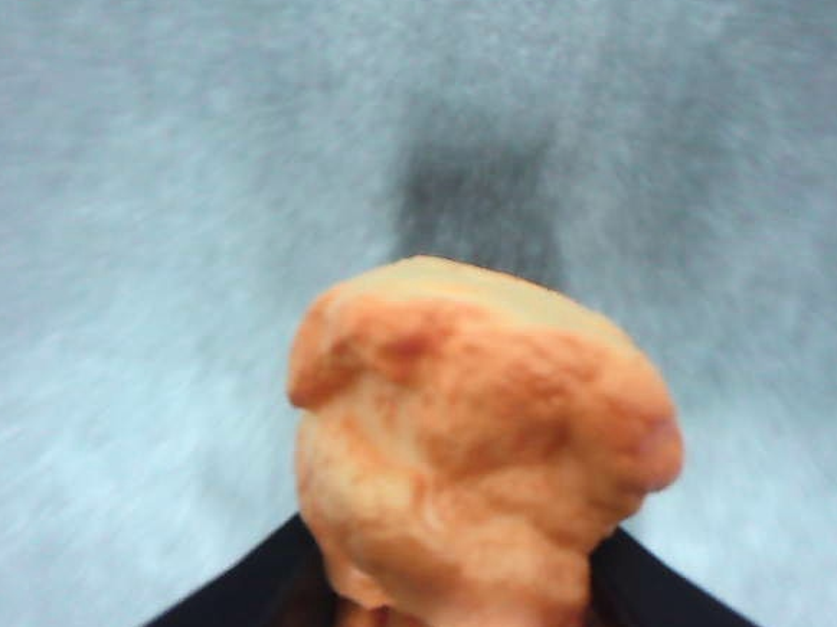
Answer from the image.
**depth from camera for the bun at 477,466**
3.0 inches

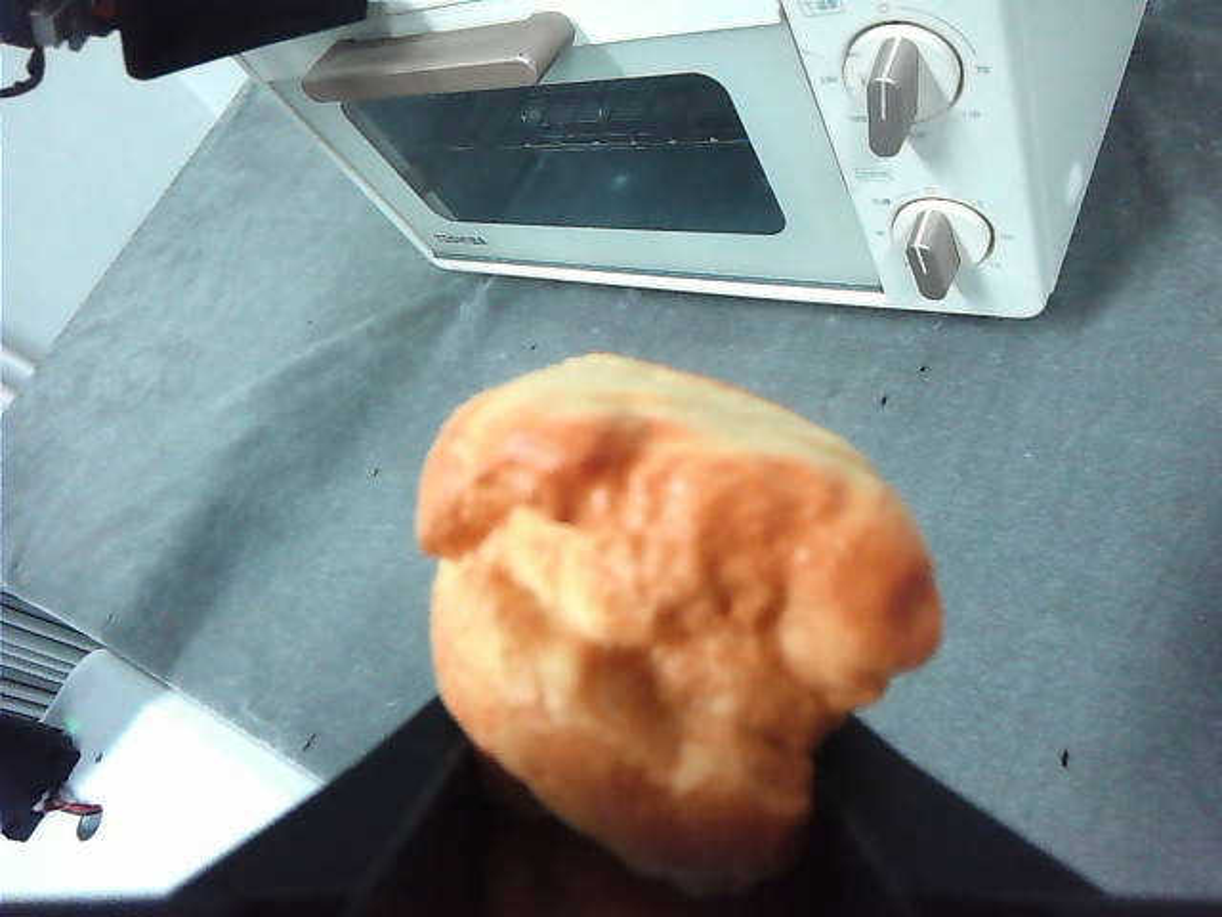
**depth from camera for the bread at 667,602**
3.0 inches

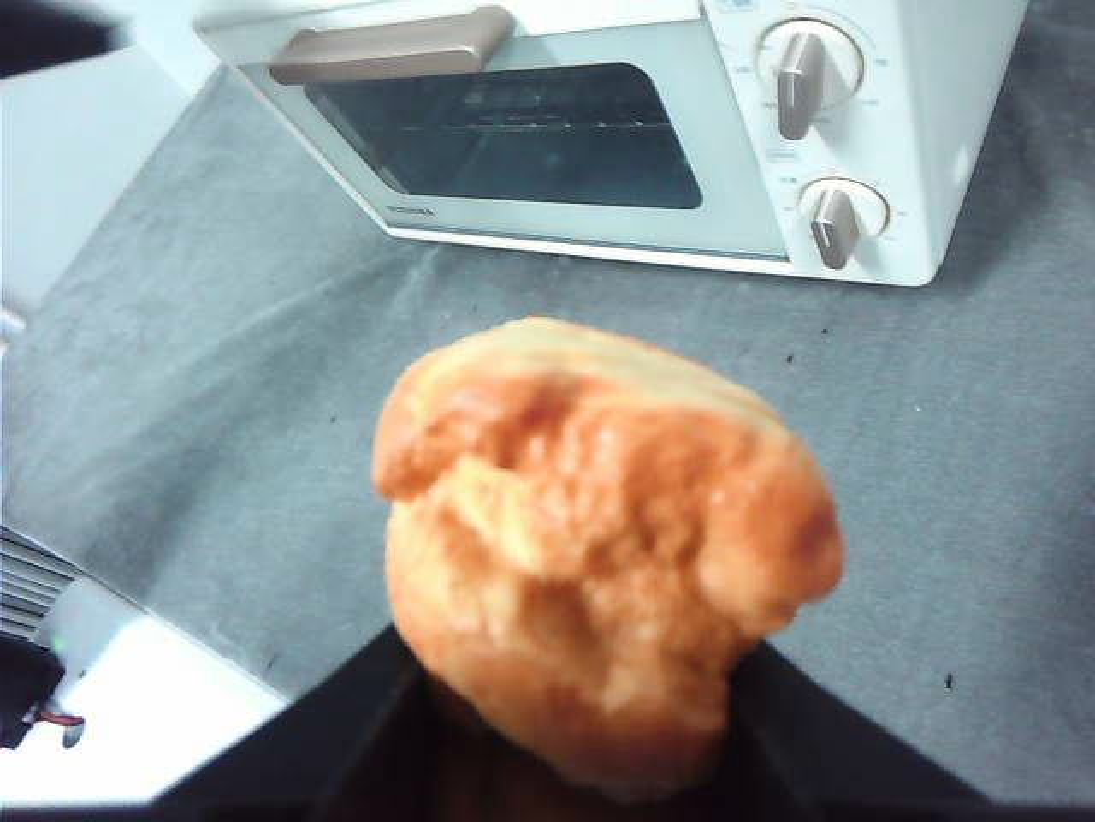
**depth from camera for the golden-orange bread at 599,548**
3.0 inches

